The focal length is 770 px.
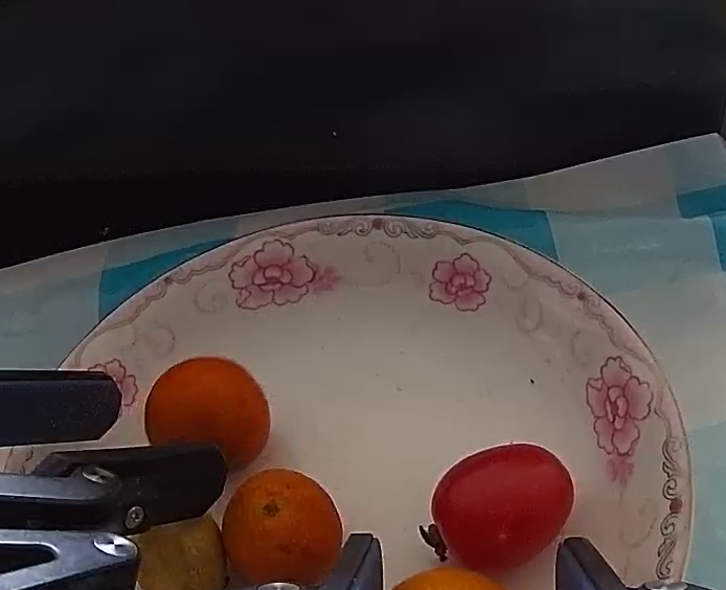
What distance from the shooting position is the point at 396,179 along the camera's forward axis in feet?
0.959

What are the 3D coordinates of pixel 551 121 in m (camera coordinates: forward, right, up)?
(0.273, 0.067, 0.064)

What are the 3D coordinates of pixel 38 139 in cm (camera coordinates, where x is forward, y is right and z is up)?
(27.6, -12.5, 6.1)

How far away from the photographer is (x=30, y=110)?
268mm

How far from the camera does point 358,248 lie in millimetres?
242

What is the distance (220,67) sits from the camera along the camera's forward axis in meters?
0.259

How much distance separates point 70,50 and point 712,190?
237 millimetres

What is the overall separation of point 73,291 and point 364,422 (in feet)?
0.457

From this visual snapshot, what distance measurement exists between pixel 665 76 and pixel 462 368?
13.1 centimetres

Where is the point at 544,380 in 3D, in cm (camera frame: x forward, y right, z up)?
(21.1, 5.0, -2.4)

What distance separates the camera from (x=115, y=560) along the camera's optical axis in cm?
11.0

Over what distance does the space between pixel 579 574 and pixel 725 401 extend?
0.412ft

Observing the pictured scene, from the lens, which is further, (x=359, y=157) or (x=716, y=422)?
(x=359, y=157)

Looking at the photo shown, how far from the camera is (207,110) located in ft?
0.887

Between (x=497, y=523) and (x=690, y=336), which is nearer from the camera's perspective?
(x=497, y=523)

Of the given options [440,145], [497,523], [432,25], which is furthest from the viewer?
[440,145]

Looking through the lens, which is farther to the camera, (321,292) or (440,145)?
(440,145)

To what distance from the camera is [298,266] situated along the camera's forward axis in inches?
9.63

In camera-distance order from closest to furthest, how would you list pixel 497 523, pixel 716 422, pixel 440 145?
1. pixel 497 523
2. pixel 716 422
3. pixel 440 145

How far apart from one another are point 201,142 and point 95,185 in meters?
0.048

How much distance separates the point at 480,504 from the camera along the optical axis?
0.563ft

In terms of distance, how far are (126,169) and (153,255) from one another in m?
0.035

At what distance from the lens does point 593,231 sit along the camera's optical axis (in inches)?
10.01
